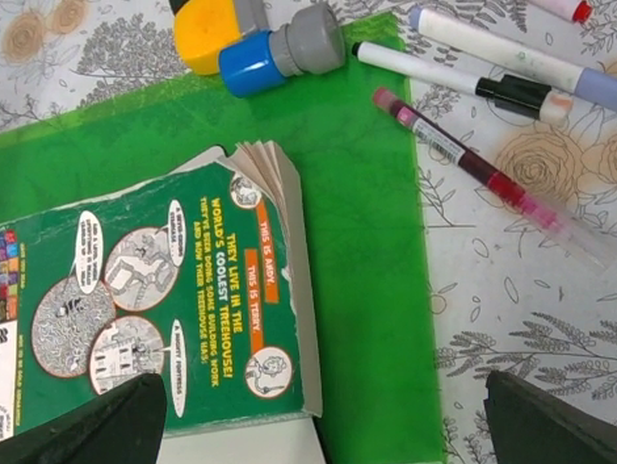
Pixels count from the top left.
Sweeping your gaze up the frame from its lower edge, which would you notice first, the yellow block at (x=208, y=28) or the book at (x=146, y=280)?
the book
If I add a logo on one half, which half keeps it off the book, right or left?
right
Splitting the photo into two halves along a vertical line through the gripper, is the book found in the left or right part?
left
